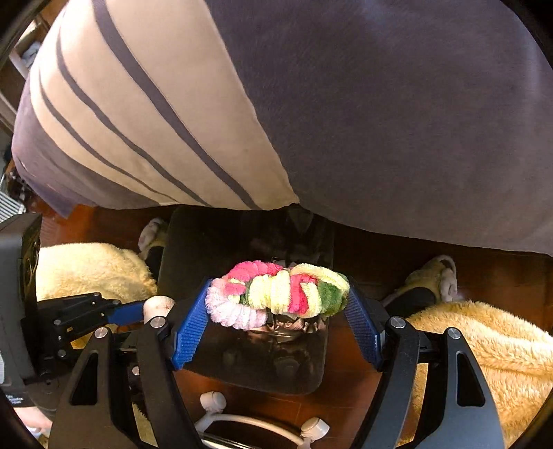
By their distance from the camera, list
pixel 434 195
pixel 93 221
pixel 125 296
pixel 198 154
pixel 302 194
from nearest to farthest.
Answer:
pixel 434 195
pixel 198 154
pixel 302 194
pixel 125 296
pixel 93 221

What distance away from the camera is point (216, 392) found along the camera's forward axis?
34.5 centimetres

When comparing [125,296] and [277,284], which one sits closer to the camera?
[277,284]

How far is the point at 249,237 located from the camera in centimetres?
42.5

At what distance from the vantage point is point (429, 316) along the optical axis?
0.207m

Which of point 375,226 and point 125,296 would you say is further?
point 125,296

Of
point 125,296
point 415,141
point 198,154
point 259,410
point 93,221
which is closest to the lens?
point 415,141

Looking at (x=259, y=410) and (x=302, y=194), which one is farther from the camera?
(x=259, y=410)

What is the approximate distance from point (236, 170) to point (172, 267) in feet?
0.556

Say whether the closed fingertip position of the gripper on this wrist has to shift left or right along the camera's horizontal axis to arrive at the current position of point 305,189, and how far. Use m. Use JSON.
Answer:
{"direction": "right", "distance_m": 0.020}

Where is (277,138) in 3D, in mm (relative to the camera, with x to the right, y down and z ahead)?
(1, -43, 97)

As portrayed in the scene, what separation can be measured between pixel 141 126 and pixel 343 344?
17.00 inches

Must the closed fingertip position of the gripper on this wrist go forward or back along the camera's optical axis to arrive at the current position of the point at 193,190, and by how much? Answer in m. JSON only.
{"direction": "forward", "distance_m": 0.048}

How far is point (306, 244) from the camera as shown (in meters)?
0.408

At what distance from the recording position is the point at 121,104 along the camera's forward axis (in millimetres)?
76

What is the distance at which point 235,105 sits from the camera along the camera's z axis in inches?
3.05

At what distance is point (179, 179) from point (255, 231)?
0.272 metres

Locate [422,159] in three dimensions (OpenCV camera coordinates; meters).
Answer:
(0.066, -0.031, 0.076)

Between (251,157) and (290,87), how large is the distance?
6.0 cm

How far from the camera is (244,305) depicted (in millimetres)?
101

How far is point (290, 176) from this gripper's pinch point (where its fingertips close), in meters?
0.072

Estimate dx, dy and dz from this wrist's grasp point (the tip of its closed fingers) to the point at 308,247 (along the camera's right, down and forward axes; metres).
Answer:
(0.060, 0.002, 0.277)

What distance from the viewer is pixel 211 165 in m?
0.131

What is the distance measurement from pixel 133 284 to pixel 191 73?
0.346 metres

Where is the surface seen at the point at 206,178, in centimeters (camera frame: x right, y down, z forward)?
(-5.2, -3.7, 15.2)

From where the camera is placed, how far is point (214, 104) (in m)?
0.078

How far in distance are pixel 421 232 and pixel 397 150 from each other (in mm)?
112
